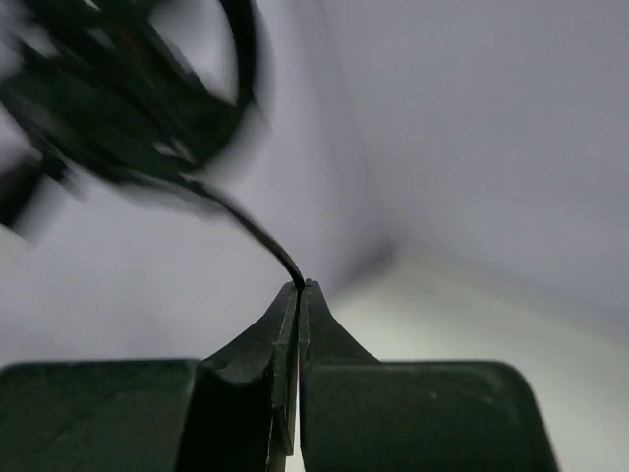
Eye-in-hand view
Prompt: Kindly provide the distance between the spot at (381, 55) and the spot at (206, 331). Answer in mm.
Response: 678 mm

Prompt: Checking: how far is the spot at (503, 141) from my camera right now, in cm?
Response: 63.1 cm

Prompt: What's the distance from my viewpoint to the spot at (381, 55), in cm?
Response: 74.7 cm

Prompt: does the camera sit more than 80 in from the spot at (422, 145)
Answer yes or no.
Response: No

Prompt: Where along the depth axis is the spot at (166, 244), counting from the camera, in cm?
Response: 76.5 cm

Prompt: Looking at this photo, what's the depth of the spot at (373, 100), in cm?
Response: 82.8 cm

